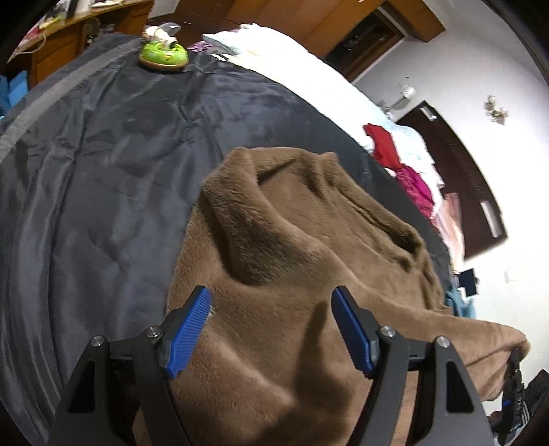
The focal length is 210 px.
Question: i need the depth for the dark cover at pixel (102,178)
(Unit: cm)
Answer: It's about 12.3 centimeters away.

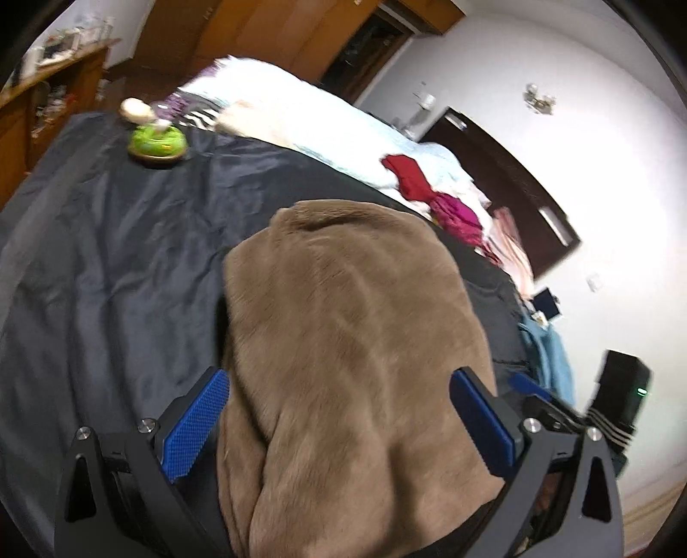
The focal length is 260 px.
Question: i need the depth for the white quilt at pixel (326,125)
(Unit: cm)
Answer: It's about 103.4 centimeters away.

